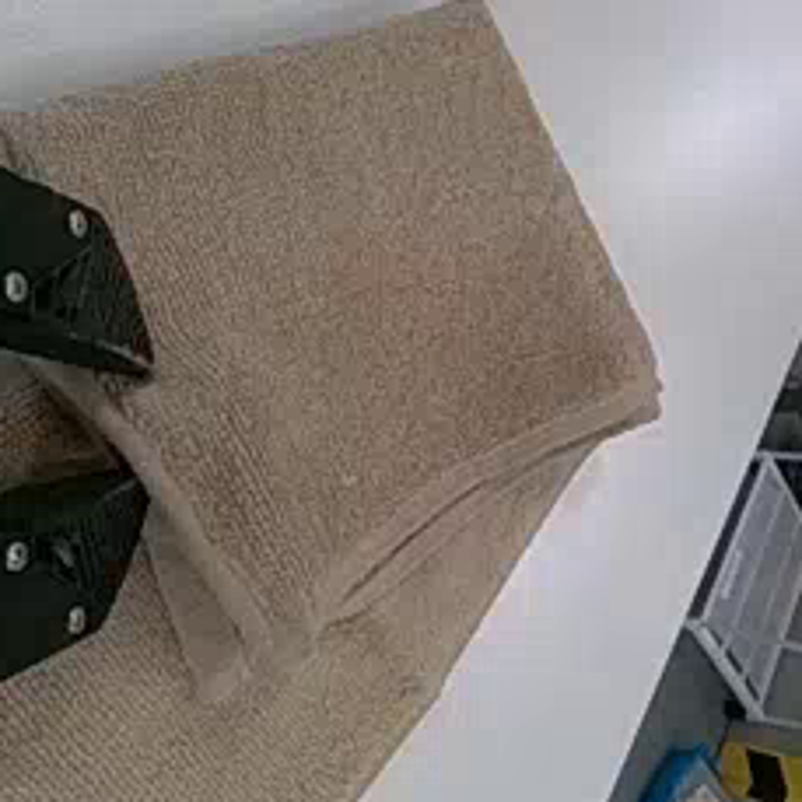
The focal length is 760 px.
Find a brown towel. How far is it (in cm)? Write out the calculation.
Location: (401, 341)
Endpoints: (203, 65), (439, 547)
Apparent size = √((439 - 203)² + (547 - 65)²) = 537 px
Real size ≈ 16.1 cm
Distance = focal length × real size / apparent size = 760 × 16.1 / 537 = 22.8 cm
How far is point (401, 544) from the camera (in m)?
0.241
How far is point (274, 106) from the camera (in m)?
0.225
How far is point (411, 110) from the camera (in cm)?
25.7
